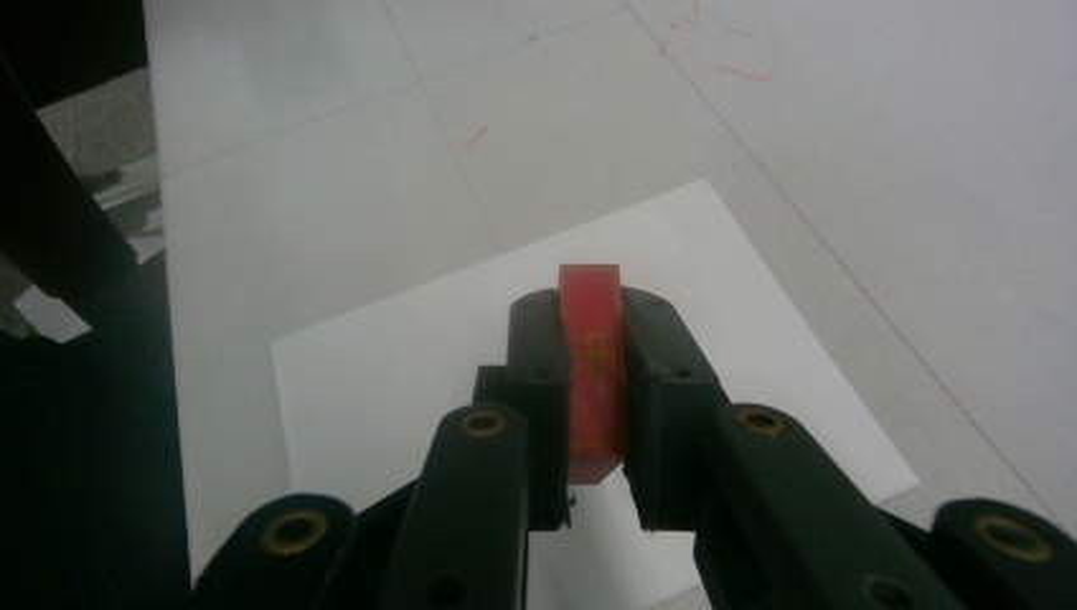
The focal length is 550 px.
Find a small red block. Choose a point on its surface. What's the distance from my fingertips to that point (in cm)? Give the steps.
Where the fingertips would meet: at (581, 336), depth ~ 11.2 cm
Small red block: at (590, 369), depth ~ 9.2 cm
Ahead = object depth - fingertip depth = 9.2 - 11.2 = -2.0 cm
Right of the fingertips ~ 0.0 cm
Down from the fingertips ~ 0.4 cm
Straight-line distance = sqrt(ahead**2 + right**2 + down**2) = sqrt((-2.0)**2 + 0.0**2 + 0.4**2) = 2.0 cm
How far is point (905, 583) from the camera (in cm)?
4.6
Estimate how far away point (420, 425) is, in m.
0.15
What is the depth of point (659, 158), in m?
0.19
